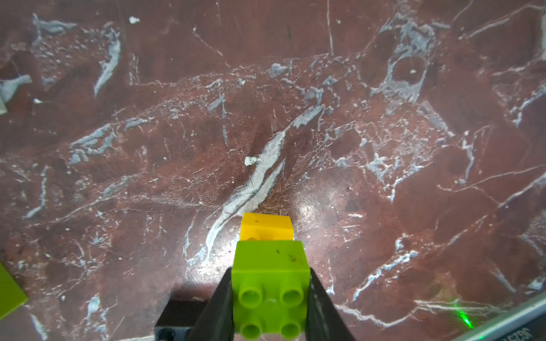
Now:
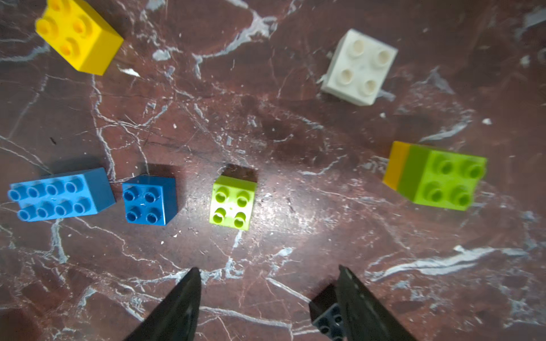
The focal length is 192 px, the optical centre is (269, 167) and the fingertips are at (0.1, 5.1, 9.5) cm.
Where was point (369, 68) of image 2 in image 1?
out of view
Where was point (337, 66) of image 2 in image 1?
out of view
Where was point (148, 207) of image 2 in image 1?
out of view
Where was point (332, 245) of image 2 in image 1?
[128, 262]
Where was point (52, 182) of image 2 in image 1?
out of view
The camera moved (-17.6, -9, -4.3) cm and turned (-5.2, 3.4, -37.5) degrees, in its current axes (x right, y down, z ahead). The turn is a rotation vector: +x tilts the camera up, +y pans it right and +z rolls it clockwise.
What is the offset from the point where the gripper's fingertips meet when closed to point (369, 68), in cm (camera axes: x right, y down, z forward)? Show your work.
Same point in image 1: out of view, so can't triangulate
Depth by eye ≈ 12.0 cm
Right of the camera ≈ 6.3 cm
Down from the camera ≈ -5.8 cm
From the fingertips = (right, down, depth) − fingertips = (6.3, -5.8, 12.0) − (0.1, 5.1, 9.5) = (6.2, -10.9, 2.5) cm
Would the fingertips close on that exact spot? no
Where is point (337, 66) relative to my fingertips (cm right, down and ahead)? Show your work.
Same point in image 1: out of view, so can't triangulate
Depth by eye ≈ 12.1 cm
Right of the camera ≈ 4.3 cm
Down from the camera ≈ -6.0 cm
From the fingertips = (right, down, depth) − fingertips = (4.3, -6.0, 12.1) − (0.1, 5.1, 9.5) = (4.2, -11.1, 2.6) cm
Would the fingertips close on that exact spot? no
